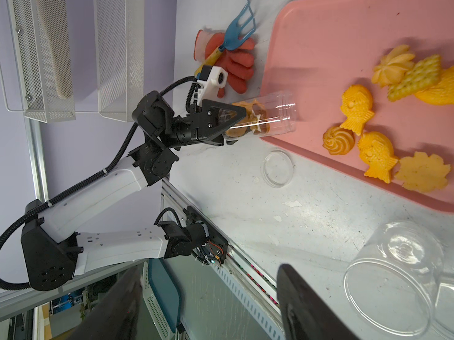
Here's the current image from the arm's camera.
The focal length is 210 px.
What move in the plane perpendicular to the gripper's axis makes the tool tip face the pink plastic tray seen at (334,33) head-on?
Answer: 18.1 centimetres right and 10.8 centimetres up should do it.
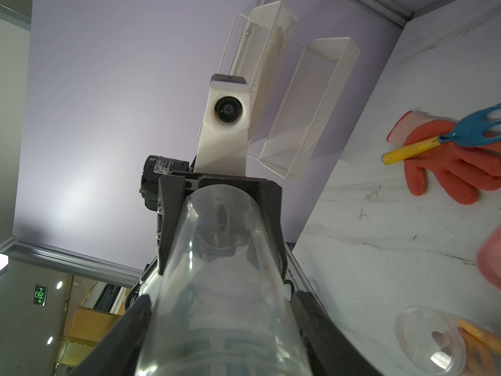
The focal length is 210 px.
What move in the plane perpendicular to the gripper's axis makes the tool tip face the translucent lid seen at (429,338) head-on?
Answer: 23.7 centimetres right and 16.7 centimetres down should do it.
